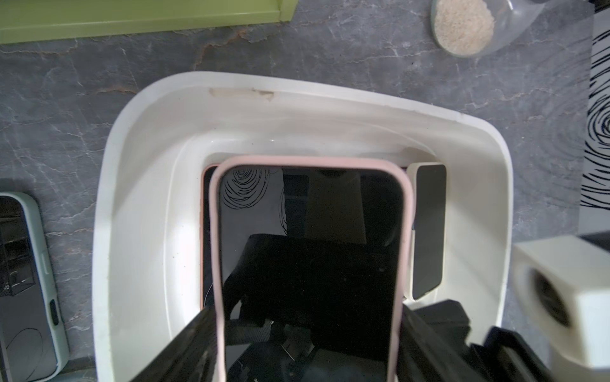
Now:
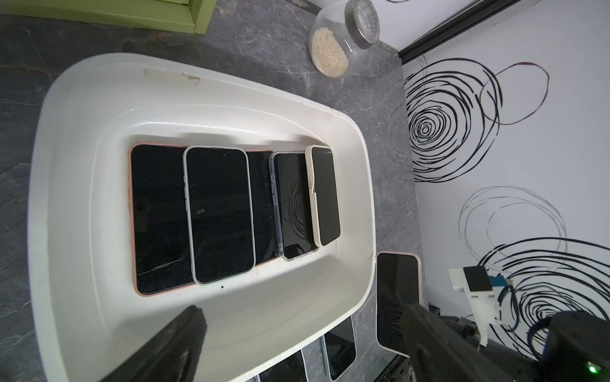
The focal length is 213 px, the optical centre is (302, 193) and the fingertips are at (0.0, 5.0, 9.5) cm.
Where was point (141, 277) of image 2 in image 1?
[207, 304]
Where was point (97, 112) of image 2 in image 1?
[170, 137]
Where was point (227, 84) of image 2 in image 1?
[309, 95]
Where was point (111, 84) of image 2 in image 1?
[178, 110]
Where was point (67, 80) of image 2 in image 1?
[128, 113]
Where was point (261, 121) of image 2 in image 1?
[353, 131]
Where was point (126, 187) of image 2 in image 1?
[199, 211]
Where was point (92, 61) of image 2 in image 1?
[153, 89]
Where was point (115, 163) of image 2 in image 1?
[191, 184]
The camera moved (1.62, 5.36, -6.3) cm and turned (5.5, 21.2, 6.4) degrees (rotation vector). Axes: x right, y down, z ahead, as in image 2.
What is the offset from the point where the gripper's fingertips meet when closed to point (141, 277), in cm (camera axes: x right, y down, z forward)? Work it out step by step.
Same point in image 1: (207, 304)
Lens distortion: small
Corrected for the turn = (207, 304) rotated by (-5.5, -21.2, -6.4) degrees = (96, 389)
Disparity in y = 389 - 277 = 112 px
Pixels from centre = 389 - 193 = 196 px
Depth = (focal length * move down - pixels from centre * move ahead) / disparity = (213 * 5.36 - 196 * (-6.3)) / 112 = (1141.68 - (-1234.8)) / 112 = 2376.48 / 112 = 21.2 cm
Right of the camera: about -16.1 cm
Down from the camera: about 7.9 cm
Offset = (right, down, depth) - fingertips = (-16.1, 7.9, 21.2) - (0.0, 5.0, 9.5) = (-16.1, 2.9, 11.7) cm
Between the fingers? no
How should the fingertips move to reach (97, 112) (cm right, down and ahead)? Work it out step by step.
Same point in image 1: (170, 137)
Lens distortion: small
Corrected for the turn = (170, 137) rotated by (-5.5, -21.2, -6.4) degrees = (18, 166)
Disparity in x = 18 - 97 = -79 px
Pixels from centre = 18 - 302 = -284 px
Depth = (focal length * move right - pixels from centre * move ahead) / disparity = (213 * 1.62 - (-284) * (-6.3)) / (-79) = (345.06 - 1789.2) / (-79) = -1444.14 / (-79) = 18.3 cm
Right of the camera: about -17.6 cm
Down from the camera: about -6.5 cm
Offset = (right, down, depth) - fingertips = (-17.6, -6.5, 18.3) - (0.0, 5.0, 9.5) = (-17.6, -11.5, 8.8) cm
Between the fingers? no
